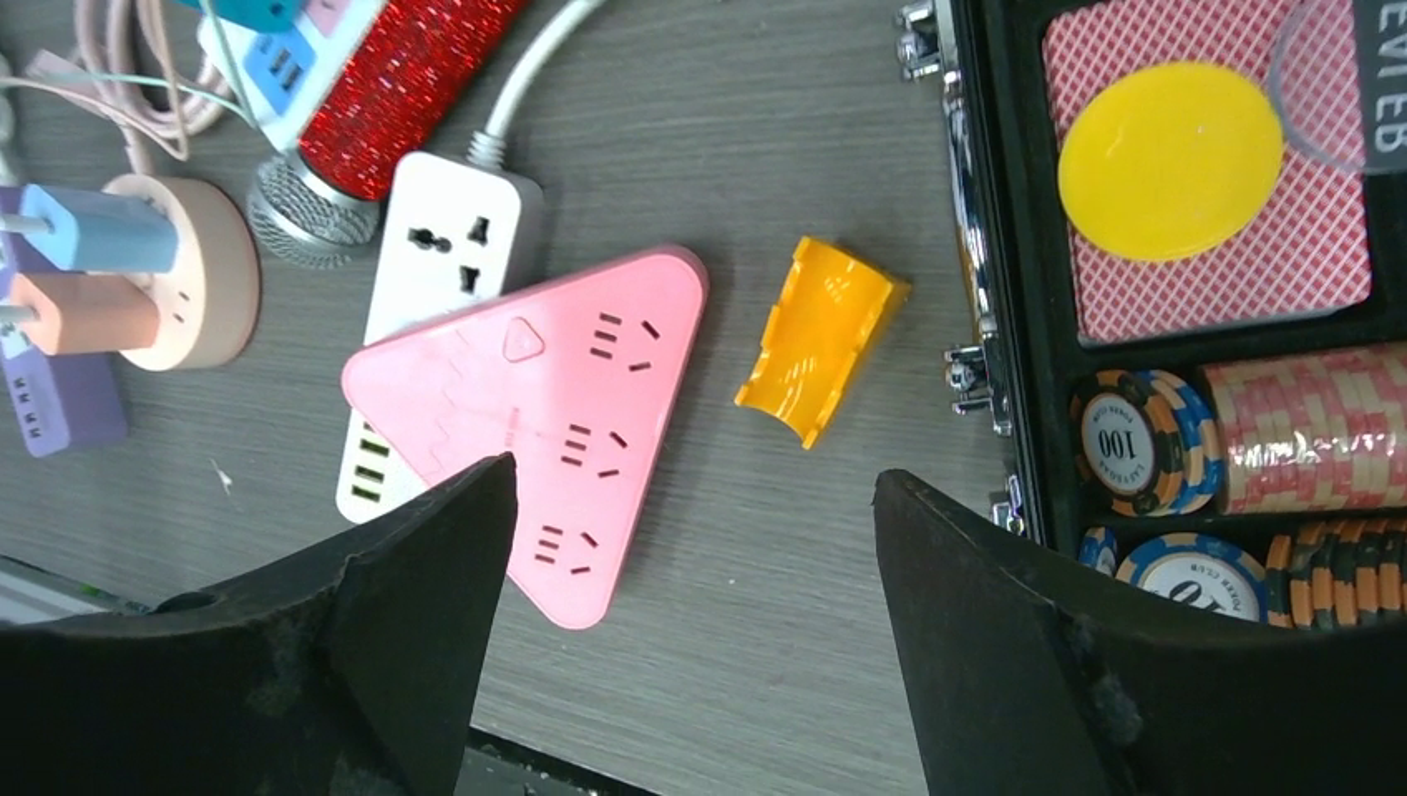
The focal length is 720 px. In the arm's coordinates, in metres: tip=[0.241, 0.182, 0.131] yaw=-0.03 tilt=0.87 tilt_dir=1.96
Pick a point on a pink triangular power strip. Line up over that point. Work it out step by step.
Pink triangular power strip: pixel (540, 377)
Where the gripper would land: (831, 419)
Gap right in the image: about -0.095 m
Gap up in the image: about 0.013 m
Image right, in the arm's axes = (cos(yaw), sin(yaw)) = (cos(-0.03), sin(-0.03)) = (1.000, -0.030)
Image up, in the arm's axes = (-sin(yaw), cos(yaw)) = (0.030, 1.000)
Move = gap right * image right + gap up * image up = -0.095 * (1.000, -0.030) + 0.013 * (0.030, 1.000) = (-0.095, 0.016) m
Target = tip + move = (0.241, 0.182) + (-0.095, 0.016) = (0.146, 0.198) m
Distance to move = sqrt((-0.095)^2 + 0.016^2) = 0.096 m
Lined up already (within 0.02 m)? 0.096 >= 0.02, so no
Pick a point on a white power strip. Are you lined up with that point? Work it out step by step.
White power strip: pixel (462, 236)
Where the gripper would land: (831, 419)
Gap right in the image: about -0.138 m
Gap up in the image: about 0.065 m
Image right, in the arm's axes = (cos(yaw), sin(yaw)) = (cos(-0.03), sin(-0.03)) = (1.000, -0.030)
Image up, in the arm's axes = (-sin(yaw), cos(yaw)) = (0.030, 1.000)
Move = gap right * image right + gap up * image up = -0.138 * (1.000, -0.030) + 0.065 * (0.030, 1.000) = (-0.136, 0.069) m
Target = tip + move = (0.241, 0.182) + (-0.136, 0.069) = (0.105, 0.251) m
Distance to move = sqrt((-0.136)^2 + 0.069^2) = 0.153 m
Lined up (within 0.02 m)? 0.153 >= 0.02, so no
